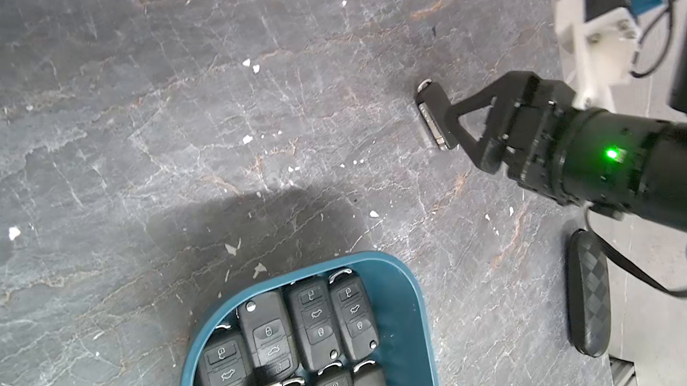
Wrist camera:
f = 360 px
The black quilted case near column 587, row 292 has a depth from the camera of forty-nine centimetres.
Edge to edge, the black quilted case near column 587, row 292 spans six centimetres.
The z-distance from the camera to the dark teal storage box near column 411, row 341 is twenty-eight centimetres.
